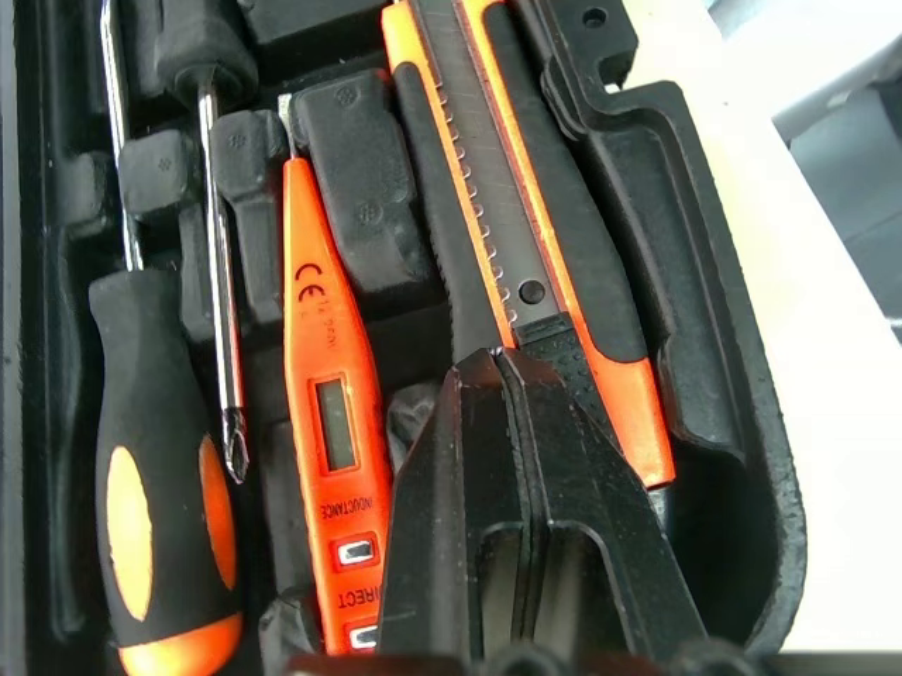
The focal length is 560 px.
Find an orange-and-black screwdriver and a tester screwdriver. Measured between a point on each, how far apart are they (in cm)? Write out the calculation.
Orange-and-black screwdriver: at (159, 523), depth: about 10.0 cm
Tester screwdriver: at (327, 424), depth: about 10.4 cm
Difference in the image plane: about 3.5 cm
Depth difference = 10.4 - 10.0 = 0.4 cm
Distance = sqrt(difference in the image plane^2 + depth difference^2) = sqrt(3.5^2 + 0.4^2) = 3.5 cm
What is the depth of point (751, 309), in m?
0.092
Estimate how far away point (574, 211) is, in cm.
10.8
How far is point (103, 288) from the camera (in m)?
0.117
